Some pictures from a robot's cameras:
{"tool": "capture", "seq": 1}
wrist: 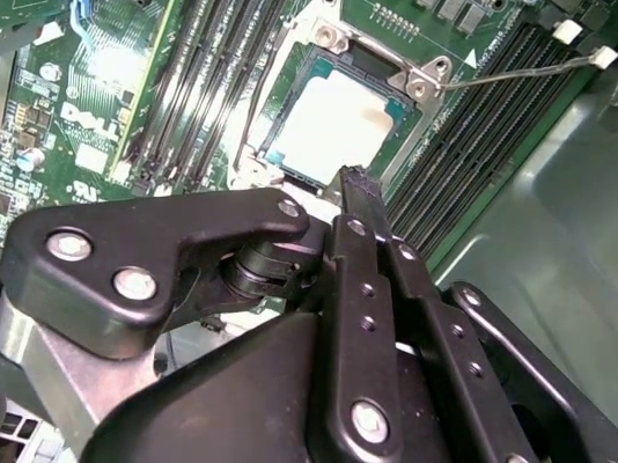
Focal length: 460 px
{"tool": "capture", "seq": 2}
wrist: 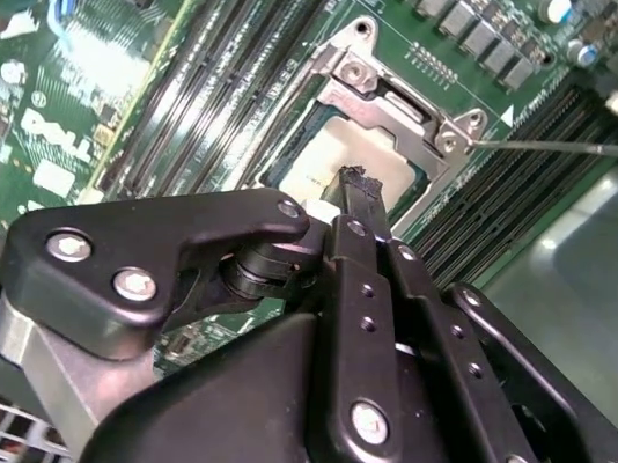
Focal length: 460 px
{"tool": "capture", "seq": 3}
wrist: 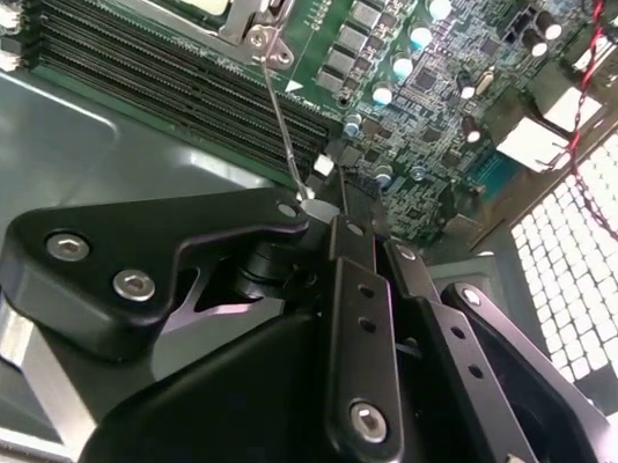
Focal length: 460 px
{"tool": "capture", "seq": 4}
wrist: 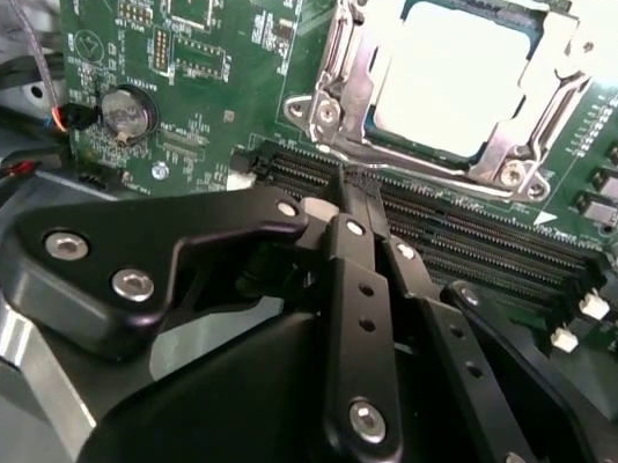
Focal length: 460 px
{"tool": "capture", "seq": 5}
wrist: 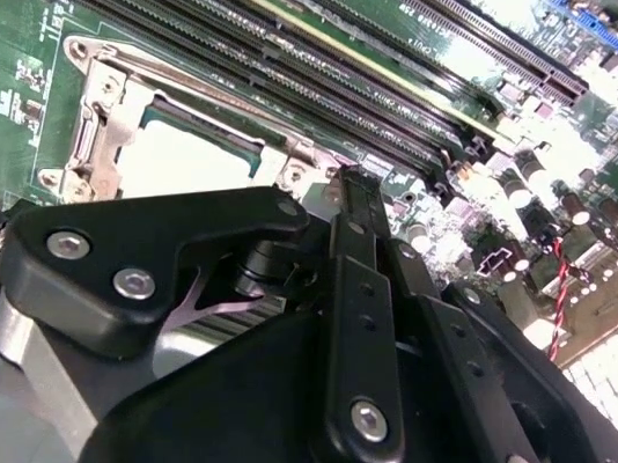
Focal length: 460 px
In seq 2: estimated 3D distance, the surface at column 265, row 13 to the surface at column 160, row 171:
7.1 cm
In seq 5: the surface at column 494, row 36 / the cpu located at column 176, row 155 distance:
11.0 cm
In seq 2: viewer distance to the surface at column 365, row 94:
16.7 cm
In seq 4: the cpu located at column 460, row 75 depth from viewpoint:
14.3 cm
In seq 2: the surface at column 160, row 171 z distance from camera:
17.9 cm
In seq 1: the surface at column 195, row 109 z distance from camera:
20.4 cm
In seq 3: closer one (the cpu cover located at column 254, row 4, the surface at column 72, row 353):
the surface at column 72, row 353
